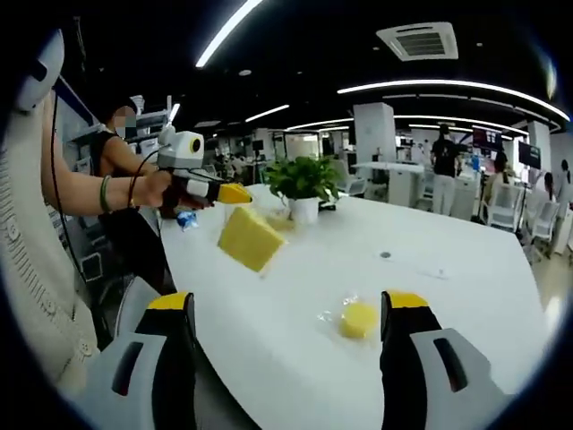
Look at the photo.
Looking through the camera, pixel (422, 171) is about 259cm away.
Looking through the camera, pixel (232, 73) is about 285cm away.
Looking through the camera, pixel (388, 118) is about 464cm away.
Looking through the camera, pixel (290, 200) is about 89cm away.
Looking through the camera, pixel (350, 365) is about 25cm away.
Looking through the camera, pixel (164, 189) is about 27cm away.
